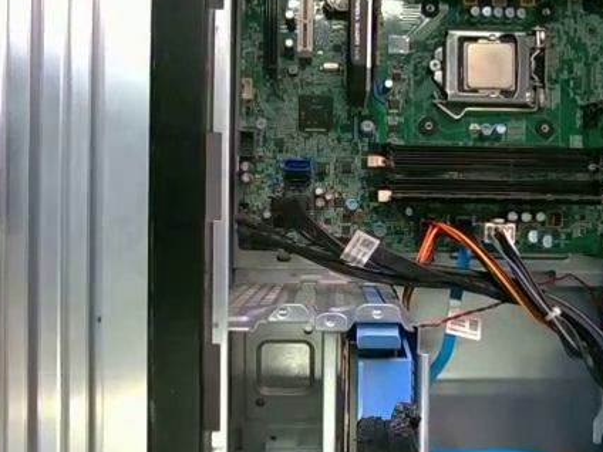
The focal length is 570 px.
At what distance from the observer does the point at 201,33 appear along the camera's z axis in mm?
198

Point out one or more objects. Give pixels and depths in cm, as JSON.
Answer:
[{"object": "motherboard", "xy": [465, 44], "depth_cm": 34.3}, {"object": "disk", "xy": [379, 340], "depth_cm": 20.9}]

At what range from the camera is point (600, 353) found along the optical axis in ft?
0.906

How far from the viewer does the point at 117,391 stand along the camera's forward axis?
0.381 m

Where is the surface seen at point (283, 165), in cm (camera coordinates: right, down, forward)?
(-1.0, -3.7, 34.7)

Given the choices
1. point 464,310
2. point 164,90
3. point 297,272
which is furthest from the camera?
point 297,272

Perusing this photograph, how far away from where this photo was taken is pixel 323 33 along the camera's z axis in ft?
1.150

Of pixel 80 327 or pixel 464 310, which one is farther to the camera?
pixel 80 327

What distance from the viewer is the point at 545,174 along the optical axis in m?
0.343

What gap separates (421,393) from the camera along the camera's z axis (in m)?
0.221

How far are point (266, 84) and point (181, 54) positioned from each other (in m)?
0.159

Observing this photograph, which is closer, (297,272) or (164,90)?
(164,90)

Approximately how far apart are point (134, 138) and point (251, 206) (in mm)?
94

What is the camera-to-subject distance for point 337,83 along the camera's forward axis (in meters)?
0.351

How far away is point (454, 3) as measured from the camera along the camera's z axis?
347 mm

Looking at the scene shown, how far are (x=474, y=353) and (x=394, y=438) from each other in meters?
0.240

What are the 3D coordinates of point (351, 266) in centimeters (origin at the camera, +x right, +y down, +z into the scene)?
(2.7, 2.1, 29.4)

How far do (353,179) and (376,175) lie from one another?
0.014 metres
